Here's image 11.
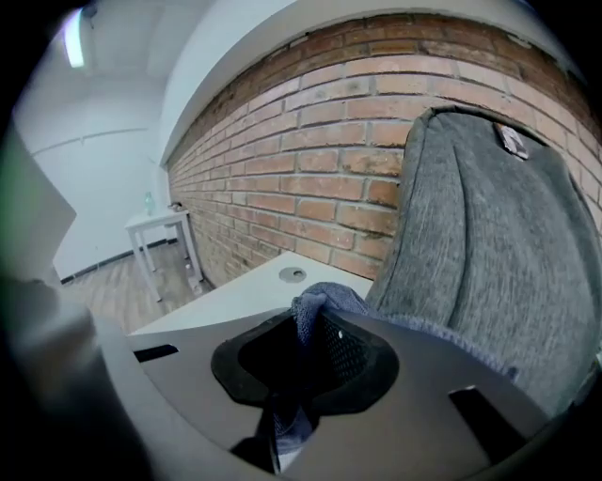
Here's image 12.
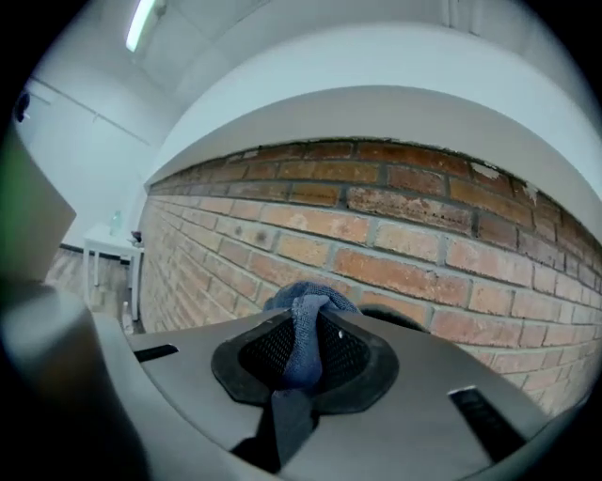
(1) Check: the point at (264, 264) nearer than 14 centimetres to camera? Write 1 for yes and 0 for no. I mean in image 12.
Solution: 0
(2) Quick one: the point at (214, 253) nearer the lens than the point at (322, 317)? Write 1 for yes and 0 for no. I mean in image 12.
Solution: 0
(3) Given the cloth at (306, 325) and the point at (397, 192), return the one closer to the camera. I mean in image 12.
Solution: The cloth at (306, 325)
